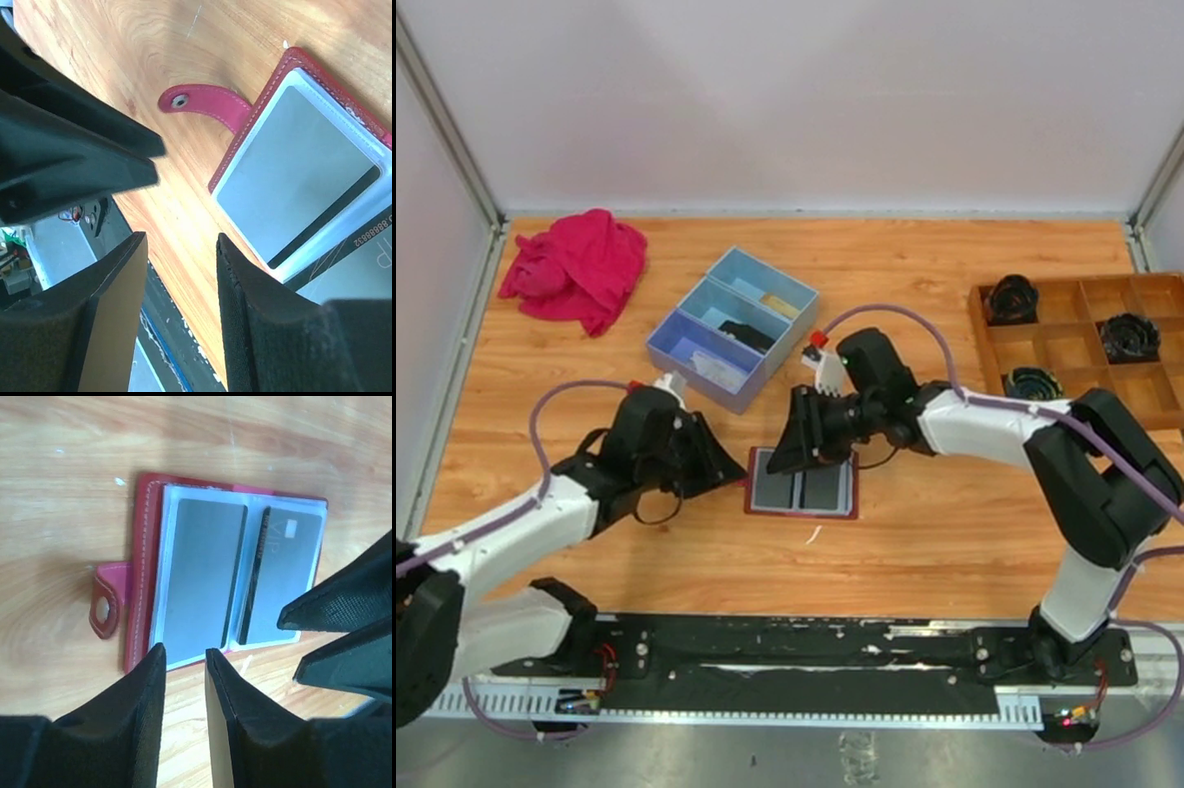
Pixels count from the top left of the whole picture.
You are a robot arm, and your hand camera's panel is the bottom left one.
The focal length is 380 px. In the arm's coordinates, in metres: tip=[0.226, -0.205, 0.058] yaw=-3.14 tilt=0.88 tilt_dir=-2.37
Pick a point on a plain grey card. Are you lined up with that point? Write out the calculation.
Plain grey card: pixel (198, 569)
Spot straight below the gripper: (122, 621)
Gap right in the picture ≈ 0.041 m
Gap up in the picture ≈ 0.023 m
Picture right, in the arm's axes = (cos(yaw), sin(yaw)) = (cos(-3.14), sin(-3.14)) = (-1.000, -0.002)
Picture up, in the arm's axes = (-sin(yaw), cos(yaw)) = (0.002, -1.000)
Move = gap right × picture right + gap up × picture up = 0.041 × (-1.000, -0.002) + 0.023 × (0.002, -1.000) = (-0.041, -0.023) m
Goal = tip + move = (0.226, -0.205) + (-0.041, -0.023) = (0.185, -0.228) m
Distance to move = √((-0.041)² + (-0.023)²) = 0.047 m
Lined up (within 0.02 m)? 0.047 ≥ 0.02, so no
